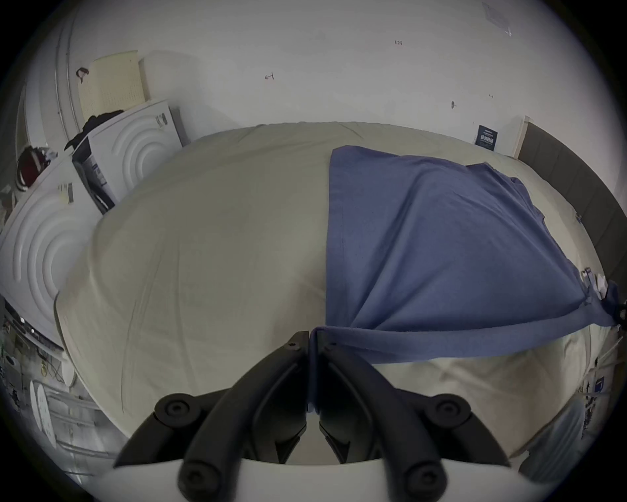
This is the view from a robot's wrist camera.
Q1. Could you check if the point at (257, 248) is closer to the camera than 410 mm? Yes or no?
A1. Yes.

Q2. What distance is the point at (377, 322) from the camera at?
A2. Roughly 166 mm.

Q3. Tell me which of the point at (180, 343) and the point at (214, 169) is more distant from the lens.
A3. The point at (214, 169).

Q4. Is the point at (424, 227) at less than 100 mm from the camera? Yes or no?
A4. No.

